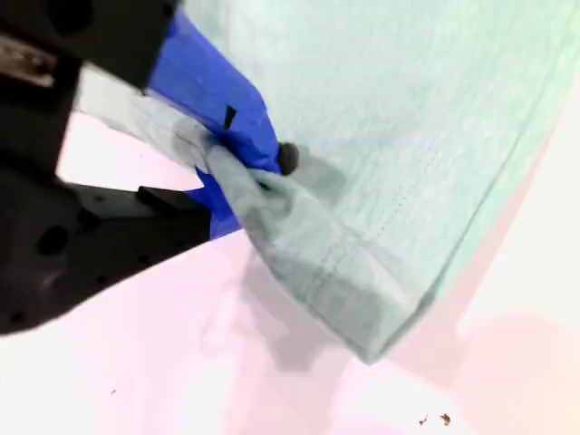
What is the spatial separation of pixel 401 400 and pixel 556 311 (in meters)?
0.05

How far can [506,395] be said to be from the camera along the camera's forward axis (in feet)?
0.29

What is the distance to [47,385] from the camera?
0.25 metres

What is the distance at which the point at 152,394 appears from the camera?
7.20 inches

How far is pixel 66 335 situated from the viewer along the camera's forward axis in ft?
0.79

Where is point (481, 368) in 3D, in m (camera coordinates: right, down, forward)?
(0.050, 0.038, 0.093)

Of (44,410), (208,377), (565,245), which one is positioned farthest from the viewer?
(44,410)

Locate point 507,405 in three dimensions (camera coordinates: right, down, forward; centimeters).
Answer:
(5.4, 4.6, 8.9)

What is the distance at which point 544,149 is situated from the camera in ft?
0.29

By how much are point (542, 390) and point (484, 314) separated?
0.80 inches

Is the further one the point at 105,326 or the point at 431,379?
the point at 105,326

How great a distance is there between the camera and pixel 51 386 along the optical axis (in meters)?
0.25

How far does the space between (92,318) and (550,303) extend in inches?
9.32

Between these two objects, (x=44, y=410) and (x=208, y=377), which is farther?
(x=44, y=410)

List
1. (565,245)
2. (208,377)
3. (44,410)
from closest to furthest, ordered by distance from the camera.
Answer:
1. (565,245)
2. (208,377)
3. (44,410)

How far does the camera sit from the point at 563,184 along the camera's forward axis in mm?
86

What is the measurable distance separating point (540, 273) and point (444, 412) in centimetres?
4.5

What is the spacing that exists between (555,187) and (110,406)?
23.7 cm

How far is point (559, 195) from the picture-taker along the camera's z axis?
8.7cm

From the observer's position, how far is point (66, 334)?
24.0cm

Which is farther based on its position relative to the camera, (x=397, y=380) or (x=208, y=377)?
(x=208, y=377)

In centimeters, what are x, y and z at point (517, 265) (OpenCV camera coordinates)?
(5.7, 1.1, 9.0)

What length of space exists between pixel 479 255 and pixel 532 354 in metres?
0.03
